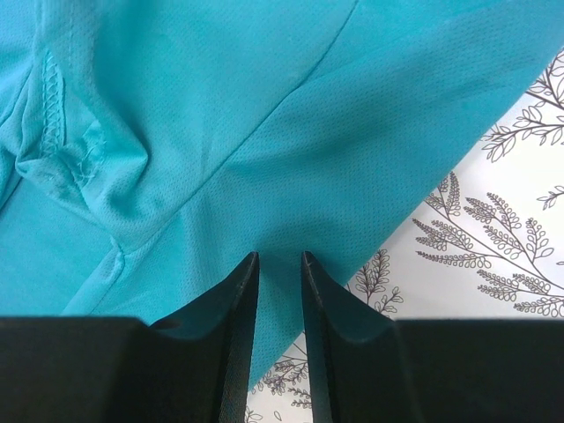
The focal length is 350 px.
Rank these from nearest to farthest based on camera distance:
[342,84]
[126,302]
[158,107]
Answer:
[342,84] < [158,107] < [126,302]

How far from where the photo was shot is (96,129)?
15.2 centimetres

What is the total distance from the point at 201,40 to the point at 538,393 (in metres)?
0.150

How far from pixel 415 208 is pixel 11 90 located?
185 millimetres

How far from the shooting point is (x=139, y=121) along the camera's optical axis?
0.491 ft

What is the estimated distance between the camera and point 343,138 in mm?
135

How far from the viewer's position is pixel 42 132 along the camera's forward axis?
0.513 feet

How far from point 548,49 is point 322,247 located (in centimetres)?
10.5

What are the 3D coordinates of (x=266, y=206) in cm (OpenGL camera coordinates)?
(-0.7, 0.4, -14.8)

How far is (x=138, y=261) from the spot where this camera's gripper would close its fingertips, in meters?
0.066

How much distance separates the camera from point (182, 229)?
154 mm

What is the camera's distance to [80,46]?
135 mm

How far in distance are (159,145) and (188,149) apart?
1.4 cm

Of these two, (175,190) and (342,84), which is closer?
(342,84)

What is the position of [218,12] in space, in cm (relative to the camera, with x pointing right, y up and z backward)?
(-2.5, 8.0, -13.5)

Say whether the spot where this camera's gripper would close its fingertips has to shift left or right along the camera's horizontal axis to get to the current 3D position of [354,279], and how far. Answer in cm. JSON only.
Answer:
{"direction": "right", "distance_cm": 3.3}

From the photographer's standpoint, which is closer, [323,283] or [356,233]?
[323,283]

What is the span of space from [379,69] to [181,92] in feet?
0.266

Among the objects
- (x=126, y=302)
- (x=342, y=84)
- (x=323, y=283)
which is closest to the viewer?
(x=323, y=283)

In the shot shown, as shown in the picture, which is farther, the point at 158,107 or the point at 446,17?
the point at 158,107

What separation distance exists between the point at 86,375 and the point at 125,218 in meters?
0.133

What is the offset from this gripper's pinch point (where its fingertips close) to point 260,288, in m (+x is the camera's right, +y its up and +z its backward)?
(-0.009, -0.014, -0.007)

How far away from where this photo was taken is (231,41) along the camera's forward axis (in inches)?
5.39

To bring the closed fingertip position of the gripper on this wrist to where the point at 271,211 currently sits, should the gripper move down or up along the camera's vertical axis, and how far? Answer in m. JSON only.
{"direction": "up", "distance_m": 0.021}

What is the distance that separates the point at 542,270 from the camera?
13.5cm

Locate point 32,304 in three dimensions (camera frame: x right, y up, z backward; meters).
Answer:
(-0.136, -0.048, -0.186)

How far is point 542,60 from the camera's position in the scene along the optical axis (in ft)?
0.385
